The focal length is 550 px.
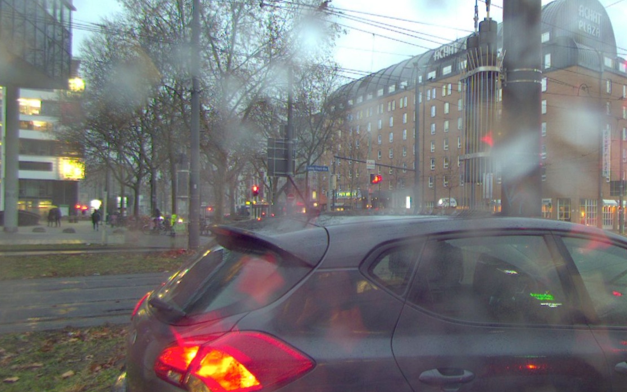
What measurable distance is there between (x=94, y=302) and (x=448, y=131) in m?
6.74

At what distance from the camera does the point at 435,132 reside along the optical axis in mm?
6222

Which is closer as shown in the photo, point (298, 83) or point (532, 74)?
point (532, 74)

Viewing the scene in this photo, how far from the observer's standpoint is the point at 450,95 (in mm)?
6075

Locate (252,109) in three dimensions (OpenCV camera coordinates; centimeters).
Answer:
(-378, -539, 3655)

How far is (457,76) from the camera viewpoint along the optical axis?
6.20 m

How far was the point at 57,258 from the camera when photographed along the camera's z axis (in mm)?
17504

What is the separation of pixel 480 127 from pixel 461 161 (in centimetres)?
48

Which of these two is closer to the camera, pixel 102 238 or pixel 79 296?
pixel 79 296

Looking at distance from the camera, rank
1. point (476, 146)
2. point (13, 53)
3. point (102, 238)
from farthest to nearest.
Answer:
point (13, 53), point (102, 238), point (476, 146)

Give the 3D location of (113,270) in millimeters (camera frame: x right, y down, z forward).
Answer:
(-4949, 1814, 14619)

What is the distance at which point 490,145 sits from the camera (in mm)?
5909

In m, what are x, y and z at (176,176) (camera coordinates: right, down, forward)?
(-4.89, -0.67, 21.03)

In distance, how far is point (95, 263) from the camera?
16.6m

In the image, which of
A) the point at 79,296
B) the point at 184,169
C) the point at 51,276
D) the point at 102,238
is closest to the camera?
the point at 79,296

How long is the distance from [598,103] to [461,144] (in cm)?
6958

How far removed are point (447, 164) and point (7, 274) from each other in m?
11.7

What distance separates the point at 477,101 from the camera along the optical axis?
236 inches

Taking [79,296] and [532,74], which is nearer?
[532,74]

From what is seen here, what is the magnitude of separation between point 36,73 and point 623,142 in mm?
67170

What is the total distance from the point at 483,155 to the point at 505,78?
0.94 m

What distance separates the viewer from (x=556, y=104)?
65.4 meters

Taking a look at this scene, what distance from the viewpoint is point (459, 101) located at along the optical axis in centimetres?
625
